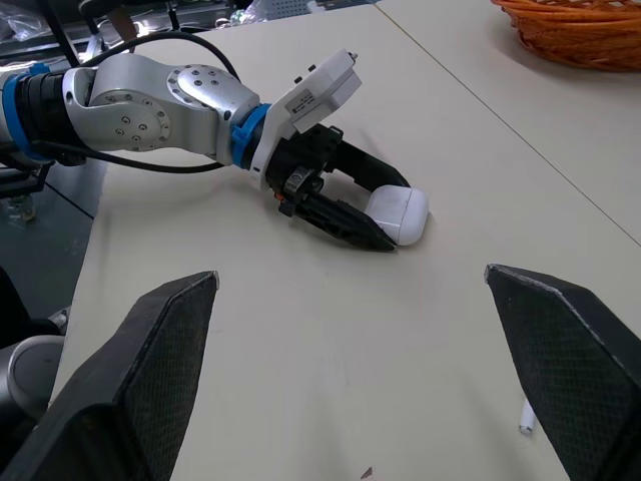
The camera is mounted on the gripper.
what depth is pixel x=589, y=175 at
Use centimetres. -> 33.9 cm
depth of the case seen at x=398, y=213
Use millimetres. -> 296 mm
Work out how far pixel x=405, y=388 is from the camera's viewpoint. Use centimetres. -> 22.5 cm
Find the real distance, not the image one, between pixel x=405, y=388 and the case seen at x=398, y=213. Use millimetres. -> 128 mm
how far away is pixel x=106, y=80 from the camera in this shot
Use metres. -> 0.278 m
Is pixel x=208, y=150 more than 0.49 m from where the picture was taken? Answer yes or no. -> no
